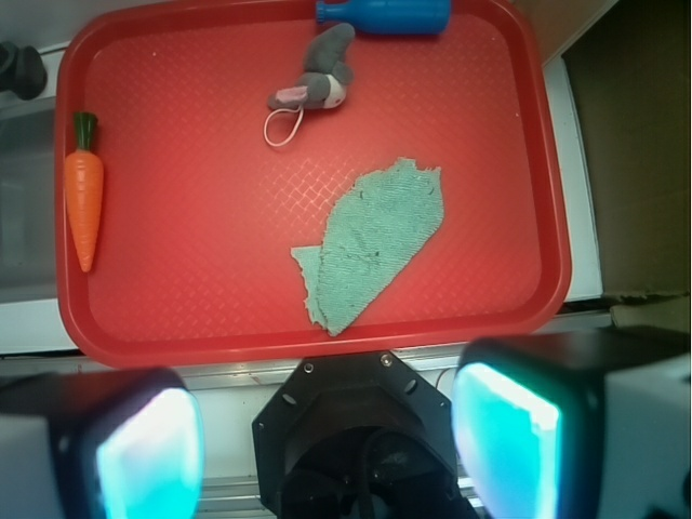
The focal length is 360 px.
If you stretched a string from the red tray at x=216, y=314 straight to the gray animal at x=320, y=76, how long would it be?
about 20.1 cm
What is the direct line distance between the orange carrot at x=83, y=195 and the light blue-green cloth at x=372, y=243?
about 23.5 cm
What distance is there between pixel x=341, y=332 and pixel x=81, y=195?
about 23.5 cm
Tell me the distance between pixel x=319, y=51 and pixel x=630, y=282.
about 30.4 cm
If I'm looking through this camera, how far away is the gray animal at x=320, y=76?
about 26.4 cm
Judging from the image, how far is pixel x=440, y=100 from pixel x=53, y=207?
about 35.3 cm
